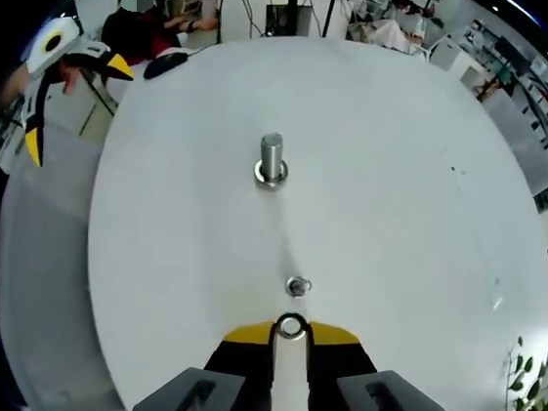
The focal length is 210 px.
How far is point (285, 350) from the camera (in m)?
0.174
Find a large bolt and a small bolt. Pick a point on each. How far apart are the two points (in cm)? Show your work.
Large bolt: pixel (273, 158), depth ≈ 17.8 cm
Small bolt: pixel (299, 285), depth ≈ 19.3 cm
Difference across the image ≈ 11.9 cm
Depth difference = 19.3 − 17.8 = 1.5 cm
Straight-line distance = √(difference across the image² + depth difference²) = √(11.9² + 1.5²) = 12.0 cm
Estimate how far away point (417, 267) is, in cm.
20.4
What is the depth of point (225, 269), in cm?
19.4
